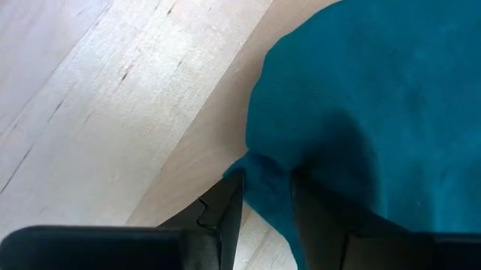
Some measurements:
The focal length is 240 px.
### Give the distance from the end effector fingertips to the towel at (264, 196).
roughly 1.2 centimetres

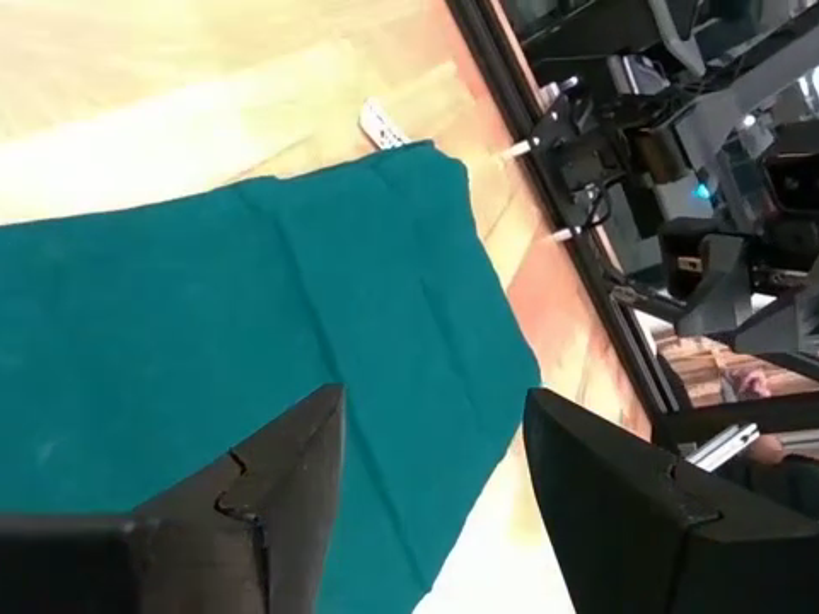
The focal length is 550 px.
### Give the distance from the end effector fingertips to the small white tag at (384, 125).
roughly 32.0 centimetres

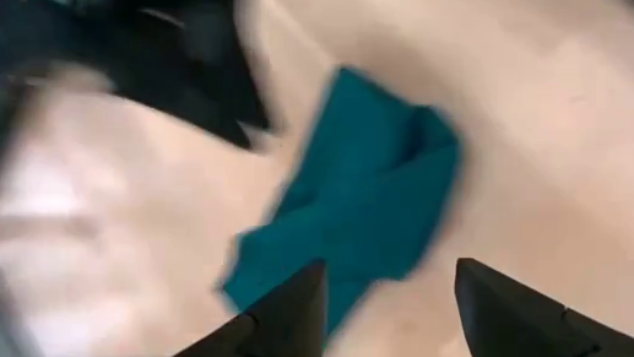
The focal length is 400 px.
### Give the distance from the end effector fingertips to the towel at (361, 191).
roughly 19.4 centimetres

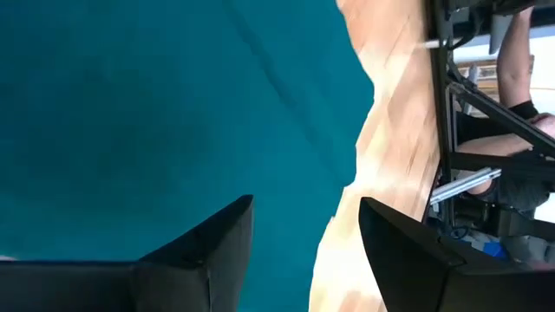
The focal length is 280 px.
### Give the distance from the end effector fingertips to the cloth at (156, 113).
roughly 7.7 centimetres

